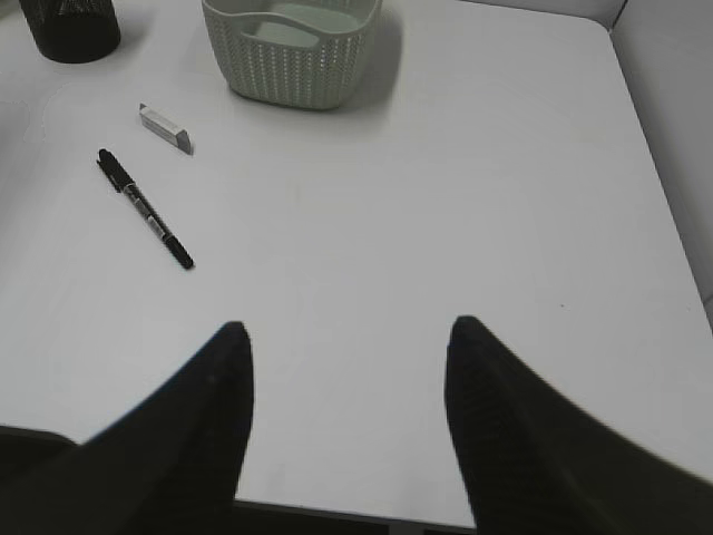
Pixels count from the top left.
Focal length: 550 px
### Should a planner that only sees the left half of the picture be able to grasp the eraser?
yes

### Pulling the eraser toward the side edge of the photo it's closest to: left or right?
left

